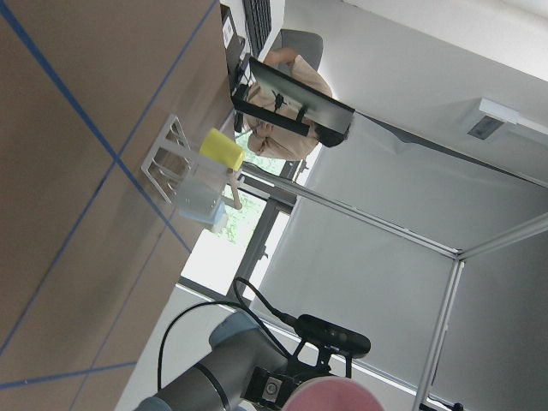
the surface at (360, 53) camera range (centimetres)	251.2
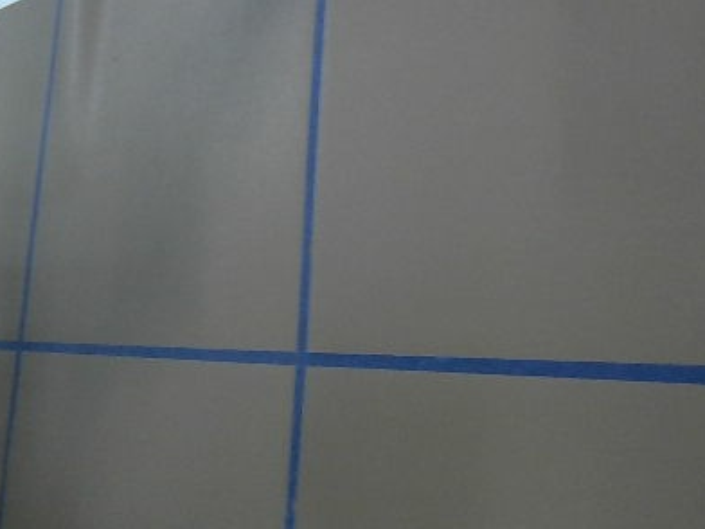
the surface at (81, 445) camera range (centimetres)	76.8
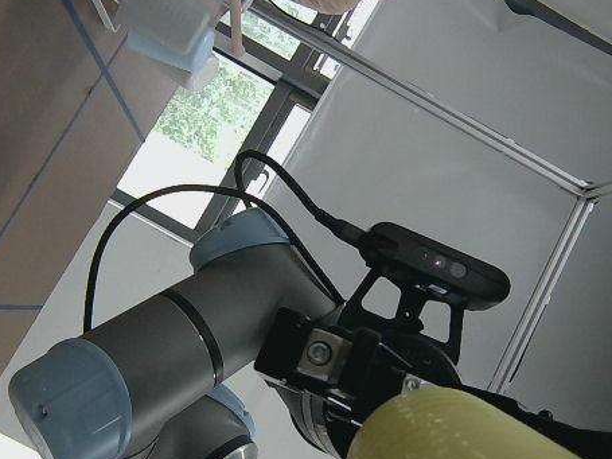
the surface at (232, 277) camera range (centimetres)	45.3
